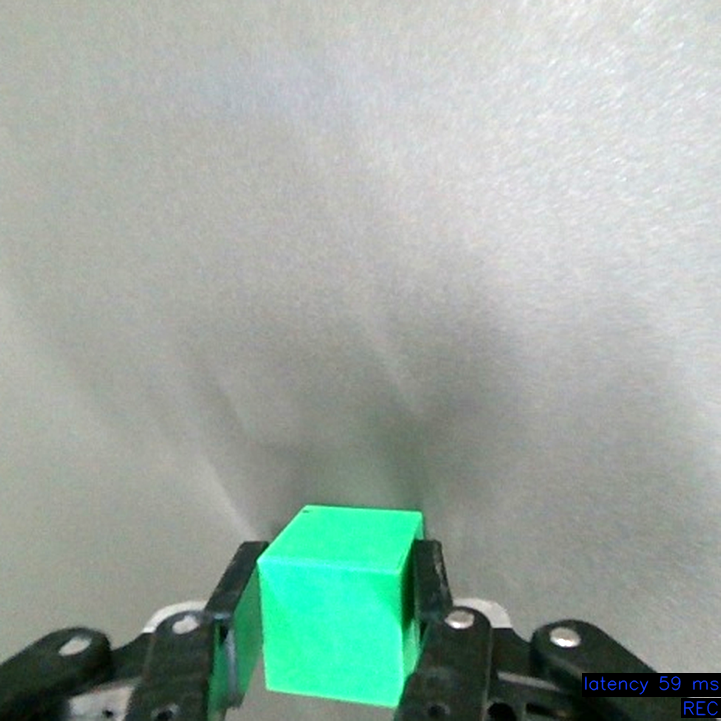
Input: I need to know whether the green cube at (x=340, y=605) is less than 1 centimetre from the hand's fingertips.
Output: No
